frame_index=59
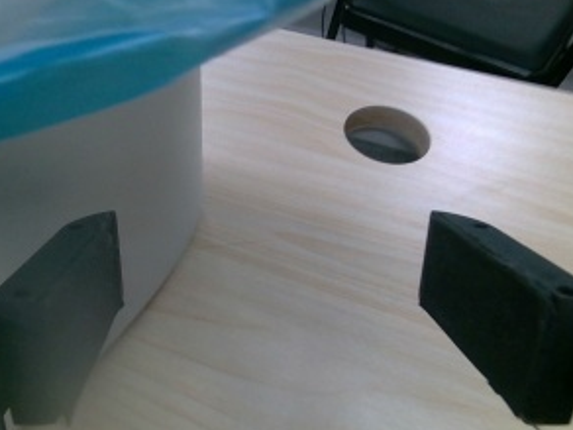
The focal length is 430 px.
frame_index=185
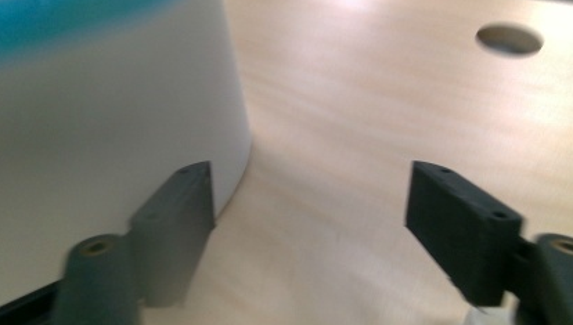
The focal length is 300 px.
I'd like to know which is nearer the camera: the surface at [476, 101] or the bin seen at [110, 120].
The bin seen at [110, 120] sits closer.

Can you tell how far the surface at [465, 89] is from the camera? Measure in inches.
It's roughly 9.0 in from the lens.

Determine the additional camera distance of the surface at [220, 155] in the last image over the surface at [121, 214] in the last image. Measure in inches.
I'd say 2.6 in.

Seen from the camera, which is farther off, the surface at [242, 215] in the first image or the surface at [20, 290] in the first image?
The surface at [242, 215] in the first image, it's more distant.

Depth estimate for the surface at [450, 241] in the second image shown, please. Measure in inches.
The camera is 3.1 in from the surface at [450, 241] in the second image shown.

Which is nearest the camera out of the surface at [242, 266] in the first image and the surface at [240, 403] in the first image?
The surface at [240, 403] in the first image is the nearer one.

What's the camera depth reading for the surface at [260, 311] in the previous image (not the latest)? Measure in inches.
The surface at [260, 311] in the previous image (not the latest) sits about 7.2 in away.

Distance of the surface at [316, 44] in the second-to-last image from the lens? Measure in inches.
12.1 in, roughly.

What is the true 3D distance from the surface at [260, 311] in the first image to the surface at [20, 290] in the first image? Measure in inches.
The distance is about 5.0 in.

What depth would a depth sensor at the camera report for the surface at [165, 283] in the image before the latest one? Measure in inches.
Looks like 7.2 in.

